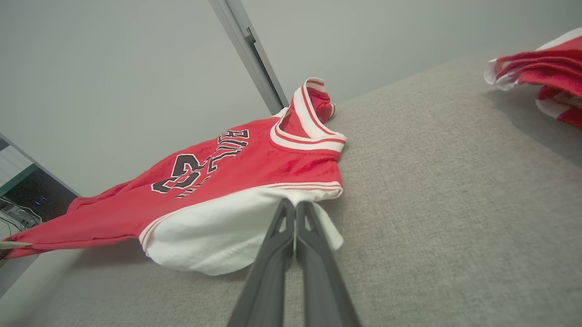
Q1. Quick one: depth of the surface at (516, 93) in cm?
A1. About 18.9 cm from the camera.

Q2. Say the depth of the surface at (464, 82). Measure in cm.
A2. Roughly 24.1 cm.

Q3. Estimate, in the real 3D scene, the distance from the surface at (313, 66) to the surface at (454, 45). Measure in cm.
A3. ~35.1 cm

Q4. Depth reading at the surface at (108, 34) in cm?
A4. The depth is 57.9 cm.

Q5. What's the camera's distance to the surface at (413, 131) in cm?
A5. About 20.9 cm from the camera.

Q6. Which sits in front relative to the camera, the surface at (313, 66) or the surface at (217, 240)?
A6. That would be the surface at (217, 240).

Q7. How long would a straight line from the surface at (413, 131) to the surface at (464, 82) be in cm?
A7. Roughly 10.6 cm in a straight line.

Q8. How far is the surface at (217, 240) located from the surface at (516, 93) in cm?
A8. They're about 28.0 cm apart.

